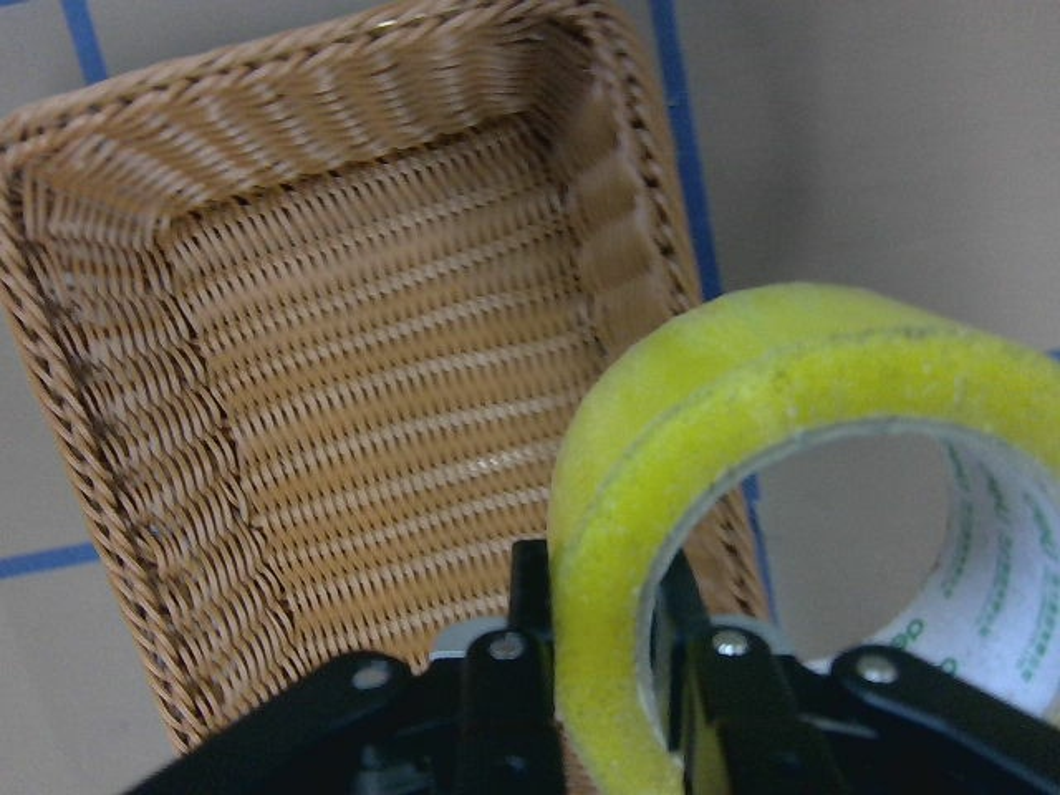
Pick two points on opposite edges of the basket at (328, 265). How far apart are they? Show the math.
Physical size ≈ 25.0 cm
Edge pixels: (61, 445), (683, 217)
Size in pixels = √((683 - 61)² + (445 - 217)²) = 662 px
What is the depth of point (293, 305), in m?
0.337
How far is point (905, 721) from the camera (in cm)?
9.5
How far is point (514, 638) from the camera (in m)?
0.112
